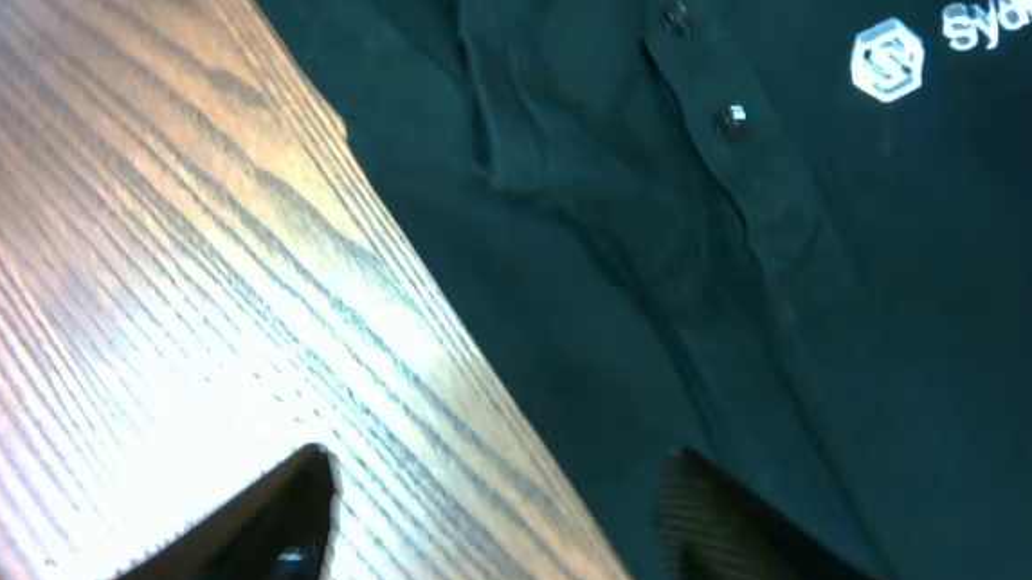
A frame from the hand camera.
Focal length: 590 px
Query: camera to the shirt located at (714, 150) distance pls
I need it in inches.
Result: 7.6 in
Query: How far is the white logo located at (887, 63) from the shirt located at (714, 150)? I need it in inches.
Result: 2.5 in
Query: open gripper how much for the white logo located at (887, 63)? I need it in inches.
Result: 0.9 in
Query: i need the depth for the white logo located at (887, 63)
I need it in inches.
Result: 7.5 in
